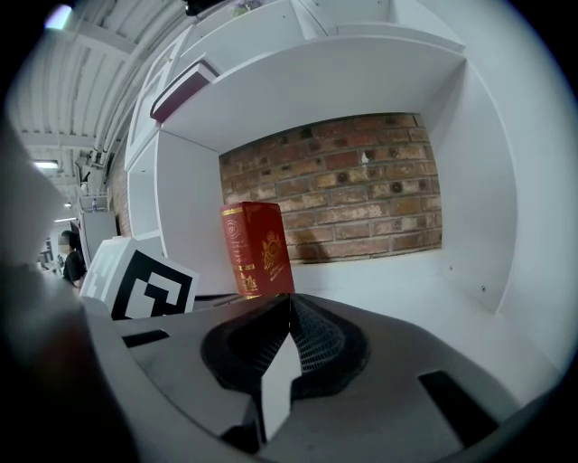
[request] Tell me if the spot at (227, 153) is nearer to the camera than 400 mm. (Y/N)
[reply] N.
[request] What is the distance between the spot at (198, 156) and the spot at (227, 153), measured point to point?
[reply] 196 mm.
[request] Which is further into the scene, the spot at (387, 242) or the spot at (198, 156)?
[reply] The spot at (387, 242).
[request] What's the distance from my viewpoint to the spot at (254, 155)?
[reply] 480 mm.
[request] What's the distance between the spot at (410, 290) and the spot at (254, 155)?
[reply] 709 mm.
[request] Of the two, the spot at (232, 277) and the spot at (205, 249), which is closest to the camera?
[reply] The spot at (205, 249).
